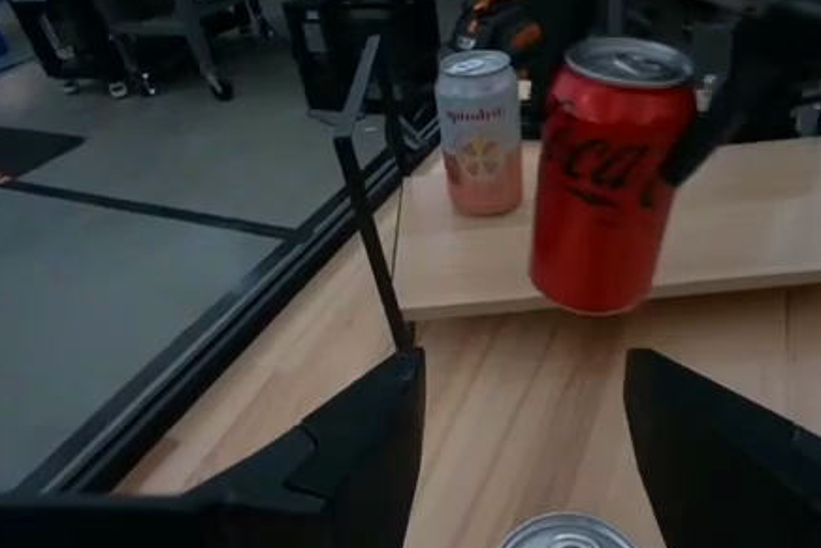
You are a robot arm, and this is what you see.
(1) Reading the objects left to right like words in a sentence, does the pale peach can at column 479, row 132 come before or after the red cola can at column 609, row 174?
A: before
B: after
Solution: A
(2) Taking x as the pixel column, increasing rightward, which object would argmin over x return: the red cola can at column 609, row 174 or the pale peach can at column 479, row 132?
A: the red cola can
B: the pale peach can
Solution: B
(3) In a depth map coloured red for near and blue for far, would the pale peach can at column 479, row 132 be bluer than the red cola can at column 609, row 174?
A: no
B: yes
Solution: B
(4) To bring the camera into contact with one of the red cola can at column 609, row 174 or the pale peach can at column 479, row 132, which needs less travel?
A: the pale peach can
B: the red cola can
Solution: B
